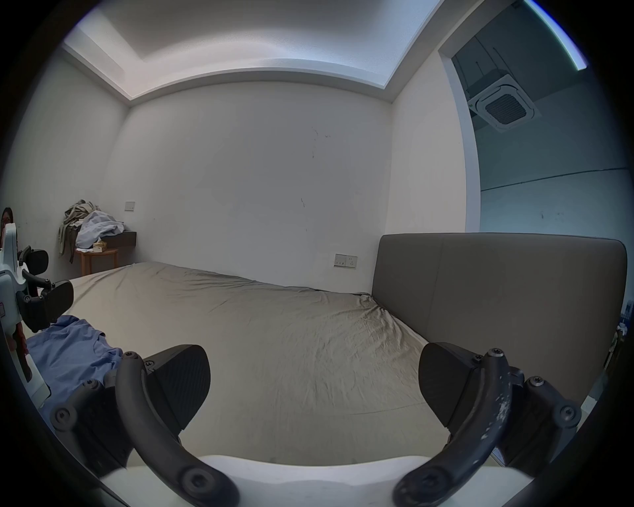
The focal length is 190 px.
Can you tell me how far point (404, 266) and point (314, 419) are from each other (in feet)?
2.927

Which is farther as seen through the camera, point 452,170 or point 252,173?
point 252,173

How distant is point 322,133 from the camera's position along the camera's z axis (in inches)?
52.60

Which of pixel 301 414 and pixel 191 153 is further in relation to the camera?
pixel 191 153

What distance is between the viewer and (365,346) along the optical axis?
67.1 centimetres

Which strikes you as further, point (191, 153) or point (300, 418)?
point (191, 153)

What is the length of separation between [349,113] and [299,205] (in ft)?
3.178

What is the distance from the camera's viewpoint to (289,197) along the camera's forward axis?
136.0 cm

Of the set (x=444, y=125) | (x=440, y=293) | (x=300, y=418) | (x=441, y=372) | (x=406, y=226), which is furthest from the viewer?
(x=406, y=226)

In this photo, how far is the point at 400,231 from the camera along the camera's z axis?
1186mm

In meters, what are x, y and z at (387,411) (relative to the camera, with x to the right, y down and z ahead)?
(0.175, 0.390, 0.335)

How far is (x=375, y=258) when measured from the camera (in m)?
1.442

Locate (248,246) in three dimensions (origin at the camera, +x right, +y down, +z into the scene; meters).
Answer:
(-0.523, -0.060, 1.361)

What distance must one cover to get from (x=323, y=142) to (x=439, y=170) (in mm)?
934

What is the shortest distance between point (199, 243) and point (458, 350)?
1.622 metres

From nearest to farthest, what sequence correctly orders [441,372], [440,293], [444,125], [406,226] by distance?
1. [441,372]
2. [440,293]
3. [444,125]
4. [406,226]

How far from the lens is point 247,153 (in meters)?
1.301

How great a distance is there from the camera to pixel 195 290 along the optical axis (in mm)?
921

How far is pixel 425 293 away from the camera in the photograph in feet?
2.482

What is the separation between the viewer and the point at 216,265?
4.425ft

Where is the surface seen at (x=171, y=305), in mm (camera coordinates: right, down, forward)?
(-673, 235, 674)

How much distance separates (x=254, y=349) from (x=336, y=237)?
103.4 cm

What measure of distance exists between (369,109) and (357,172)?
689 millimetres
